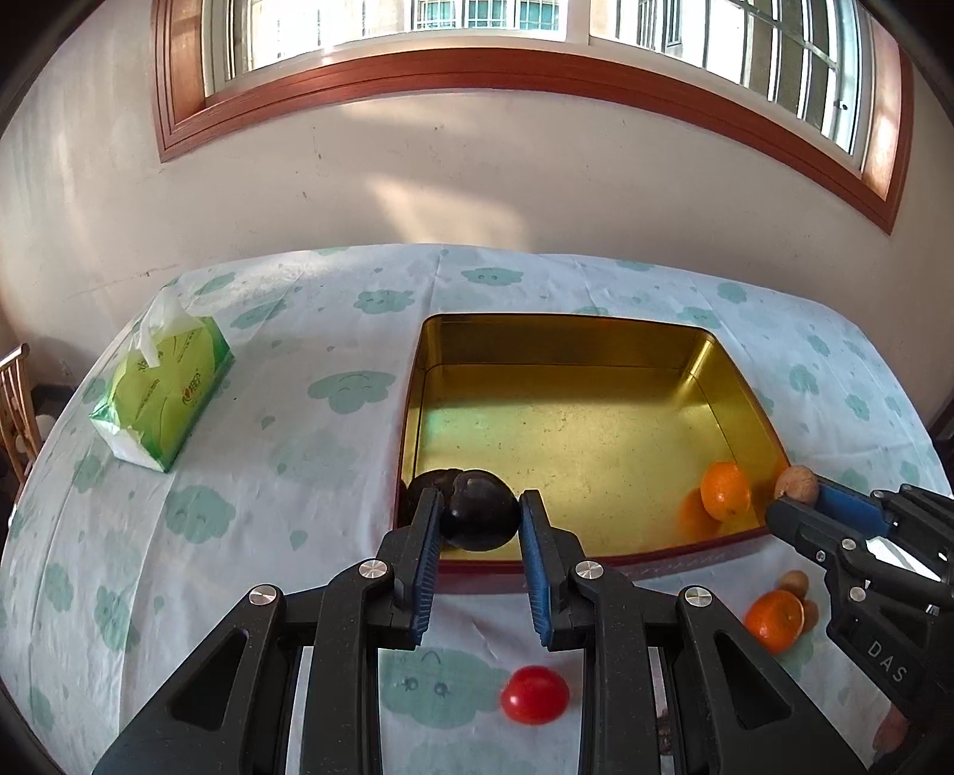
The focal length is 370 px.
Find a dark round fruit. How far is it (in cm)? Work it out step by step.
Pixel: (482, 515)
Edge pixels: (470, 550), (494, 476)
Size in the image = √((494 − 470)² + (550 − 476)²) = 78 px
Physical size ≈ 2.5 cm
Depth = focal length × physical size / size in the image = 370 × 2.5 / 78 = 11.9 cm
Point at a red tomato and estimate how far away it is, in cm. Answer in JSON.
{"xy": [535, 695], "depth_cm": 11.9}
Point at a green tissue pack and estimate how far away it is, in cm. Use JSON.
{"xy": [190, 346], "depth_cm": 23.9}
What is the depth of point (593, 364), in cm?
29.2
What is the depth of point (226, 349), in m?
0.28
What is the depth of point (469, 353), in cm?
28.1
